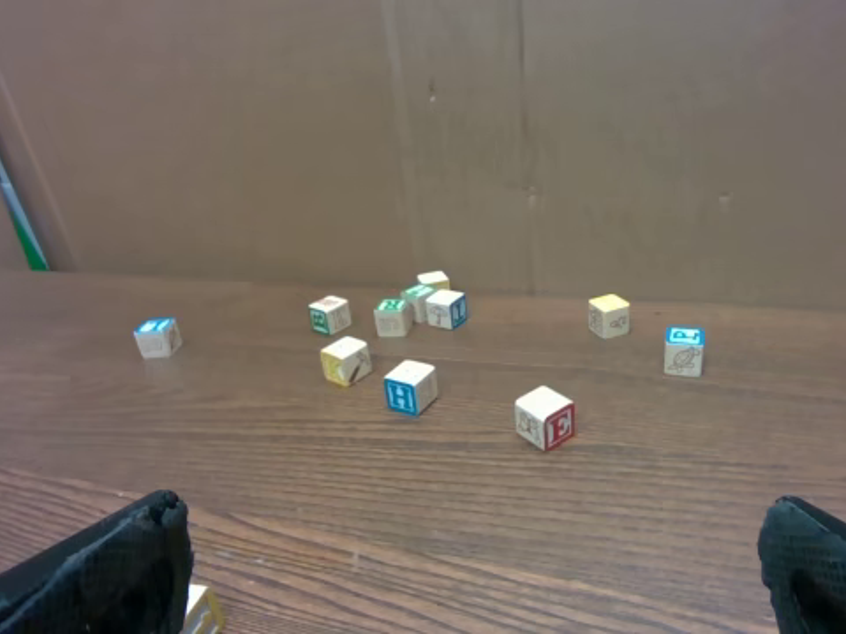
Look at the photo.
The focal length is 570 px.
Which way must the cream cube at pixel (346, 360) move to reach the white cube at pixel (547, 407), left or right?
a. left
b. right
b.
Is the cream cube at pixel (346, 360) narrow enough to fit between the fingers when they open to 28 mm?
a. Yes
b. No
b.
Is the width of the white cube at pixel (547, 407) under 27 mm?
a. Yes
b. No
b.
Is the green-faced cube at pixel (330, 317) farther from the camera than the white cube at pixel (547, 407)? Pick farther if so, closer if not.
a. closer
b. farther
b.
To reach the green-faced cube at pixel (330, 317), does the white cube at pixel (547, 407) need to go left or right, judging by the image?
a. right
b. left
b.
